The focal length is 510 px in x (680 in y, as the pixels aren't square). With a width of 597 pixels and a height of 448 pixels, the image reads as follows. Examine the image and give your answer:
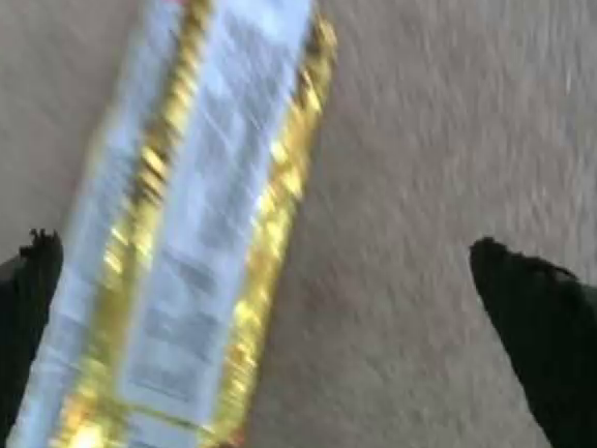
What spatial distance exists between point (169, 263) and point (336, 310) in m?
0.06

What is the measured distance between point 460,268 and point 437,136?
0.04 m

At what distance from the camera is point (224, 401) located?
6.27 inches

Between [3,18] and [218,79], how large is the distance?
82mm

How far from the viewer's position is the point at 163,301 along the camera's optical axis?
0.497ft

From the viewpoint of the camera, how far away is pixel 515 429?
0.601 feet

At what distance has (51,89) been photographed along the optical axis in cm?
17.0

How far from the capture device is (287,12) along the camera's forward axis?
0.18 metres

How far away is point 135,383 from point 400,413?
0.296 ft

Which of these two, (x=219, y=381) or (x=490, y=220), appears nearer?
(x=219, y=381)

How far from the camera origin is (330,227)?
0.18 meters

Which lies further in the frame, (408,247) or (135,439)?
(408,247)

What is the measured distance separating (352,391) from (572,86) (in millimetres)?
121

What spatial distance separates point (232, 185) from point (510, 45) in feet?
0.38

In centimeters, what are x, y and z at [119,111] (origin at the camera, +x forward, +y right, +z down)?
(16.6, -6.1, -2.9)

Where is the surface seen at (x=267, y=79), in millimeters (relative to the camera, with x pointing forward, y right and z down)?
(173, -11, -37)

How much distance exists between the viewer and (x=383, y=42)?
195 mm

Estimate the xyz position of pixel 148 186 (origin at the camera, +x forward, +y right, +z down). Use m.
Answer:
(0.157, -0.049, -0.009)

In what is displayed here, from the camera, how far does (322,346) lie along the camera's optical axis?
17.5cm

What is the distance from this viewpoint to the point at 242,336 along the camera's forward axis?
0.540ft
